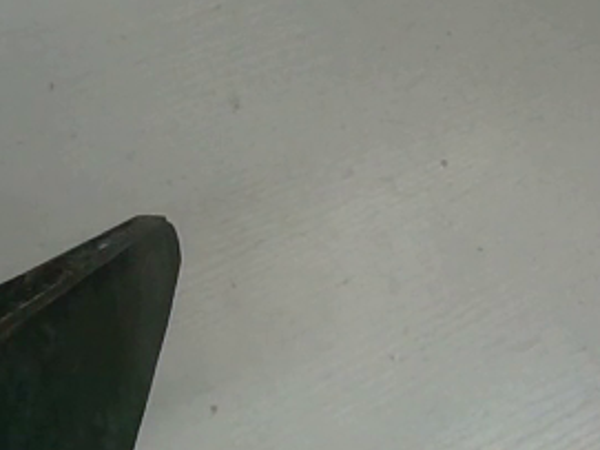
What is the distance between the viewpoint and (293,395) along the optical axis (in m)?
0.339

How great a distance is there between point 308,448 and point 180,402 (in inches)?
1.98

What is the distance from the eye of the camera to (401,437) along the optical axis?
0.340m

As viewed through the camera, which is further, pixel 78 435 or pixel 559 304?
pixel 559 304

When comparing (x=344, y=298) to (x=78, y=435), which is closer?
(x=78, y=435)

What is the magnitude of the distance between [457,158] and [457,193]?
0.050 ft

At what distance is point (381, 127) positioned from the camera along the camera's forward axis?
36.2 centimetres

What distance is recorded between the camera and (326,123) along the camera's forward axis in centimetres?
35.9

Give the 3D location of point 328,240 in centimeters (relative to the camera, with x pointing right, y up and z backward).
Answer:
(1.2, -0.6, -35.1)

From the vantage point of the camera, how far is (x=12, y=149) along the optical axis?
1.128 feet

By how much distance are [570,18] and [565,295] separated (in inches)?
4.99

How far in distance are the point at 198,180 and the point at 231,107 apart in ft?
0.107

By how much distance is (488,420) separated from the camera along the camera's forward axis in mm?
345

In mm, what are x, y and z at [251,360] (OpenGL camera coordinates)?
(-17, -50, -340)

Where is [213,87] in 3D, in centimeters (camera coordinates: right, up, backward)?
(-3.4, 5.6, -35.7)

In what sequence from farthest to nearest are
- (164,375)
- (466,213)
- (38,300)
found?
1. (466,213)
2. (164,375)
3. (38,300)

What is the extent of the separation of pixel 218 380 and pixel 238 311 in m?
0.026

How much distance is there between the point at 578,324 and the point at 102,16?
0.231m

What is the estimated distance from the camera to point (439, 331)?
34.9cm

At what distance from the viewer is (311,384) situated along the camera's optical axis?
1.117 ft

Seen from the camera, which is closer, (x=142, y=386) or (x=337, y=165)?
(x=142, y=386)

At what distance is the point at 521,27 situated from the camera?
1.236ft

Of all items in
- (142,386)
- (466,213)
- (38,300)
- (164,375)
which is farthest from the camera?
(466,213)
